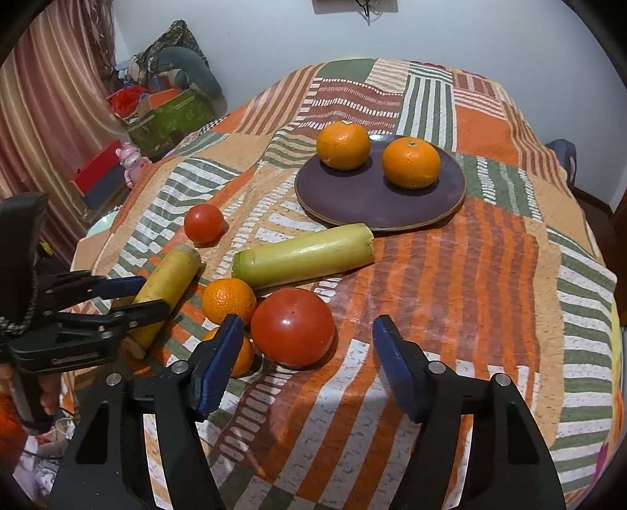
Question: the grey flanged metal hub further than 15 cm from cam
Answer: I can't spot any grey flanged metal hub.

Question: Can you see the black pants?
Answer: No

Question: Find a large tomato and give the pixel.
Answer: (292, 326)

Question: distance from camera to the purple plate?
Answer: Approximately 24.5 cm.

